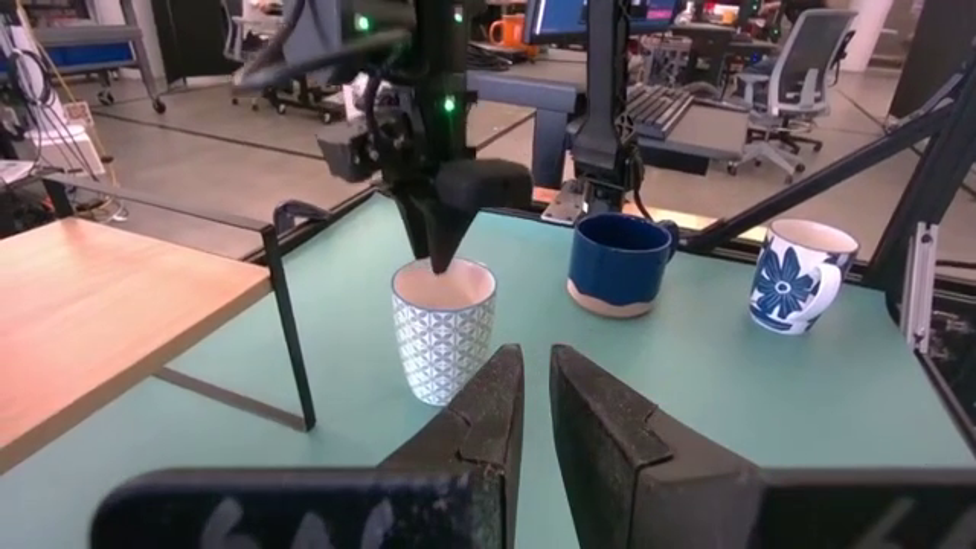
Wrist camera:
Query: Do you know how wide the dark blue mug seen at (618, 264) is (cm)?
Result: approx. 9.9 centimeters
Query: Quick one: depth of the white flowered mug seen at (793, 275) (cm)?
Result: approx. 50.4 centimeters
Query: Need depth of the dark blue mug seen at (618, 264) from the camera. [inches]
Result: approx. 20.3 inches
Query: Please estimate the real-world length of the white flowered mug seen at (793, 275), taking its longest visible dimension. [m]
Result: approx. 0.125 meters
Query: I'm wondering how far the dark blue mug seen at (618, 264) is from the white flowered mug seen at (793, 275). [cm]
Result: approx. 17.9 centimeters
